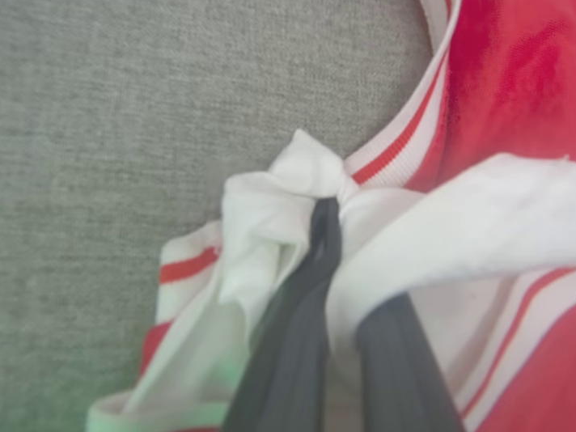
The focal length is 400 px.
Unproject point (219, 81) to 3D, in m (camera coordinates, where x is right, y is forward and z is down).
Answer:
(-0.018, 0.107, -0.036)

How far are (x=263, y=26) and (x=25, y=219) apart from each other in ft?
0.246

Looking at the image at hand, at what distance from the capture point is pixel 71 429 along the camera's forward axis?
3.70 inches

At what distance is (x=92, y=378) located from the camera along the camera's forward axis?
9.5cm

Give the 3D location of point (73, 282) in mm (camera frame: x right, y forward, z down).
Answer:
(-46, 96, 14)

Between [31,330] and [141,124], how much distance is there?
0.166 feet

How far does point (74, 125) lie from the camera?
0.100 m

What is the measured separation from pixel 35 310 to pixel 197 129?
53 mm

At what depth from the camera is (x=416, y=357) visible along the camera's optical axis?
0.205ft

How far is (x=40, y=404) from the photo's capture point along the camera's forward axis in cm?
9.4

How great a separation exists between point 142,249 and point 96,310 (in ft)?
0.051

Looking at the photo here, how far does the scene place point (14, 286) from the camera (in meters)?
0.095

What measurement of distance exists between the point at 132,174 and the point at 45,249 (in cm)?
2.4

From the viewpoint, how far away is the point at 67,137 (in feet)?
0.326

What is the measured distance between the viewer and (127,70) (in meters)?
0.103

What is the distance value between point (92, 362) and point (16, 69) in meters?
0.069

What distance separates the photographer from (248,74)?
108 millimetres

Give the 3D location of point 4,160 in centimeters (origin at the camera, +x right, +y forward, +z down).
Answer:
(-6.2, 9.7, -1.3)
